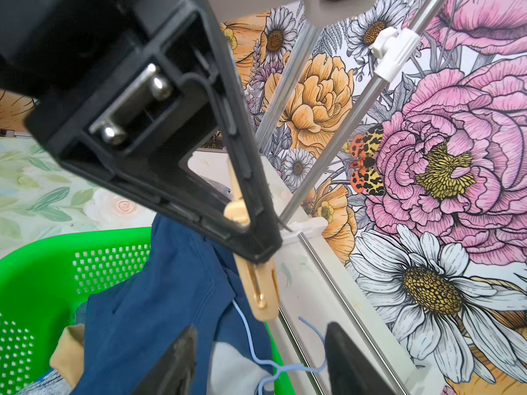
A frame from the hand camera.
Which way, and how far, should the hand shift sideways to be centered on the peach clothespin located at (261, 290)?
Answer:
left by 0.1 cm
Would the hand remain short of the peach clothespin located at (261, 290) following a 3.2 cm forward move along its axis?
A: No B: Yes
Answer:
A
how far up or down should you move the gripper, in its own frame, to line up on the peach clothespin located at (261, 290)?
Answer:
up by 0.9 cm
